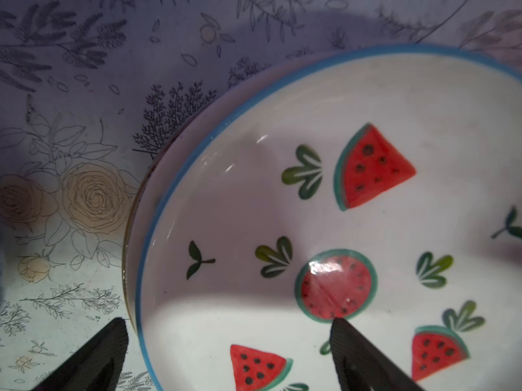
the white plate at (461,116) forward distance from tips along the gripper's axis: 0.032m.
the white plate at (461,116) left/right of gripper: Right.
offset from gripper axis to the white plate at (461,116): 0.095m to the right, 0.078m up.
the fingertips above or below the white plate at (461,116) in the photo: Below.
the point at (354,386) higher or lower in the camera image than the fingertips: Lower.
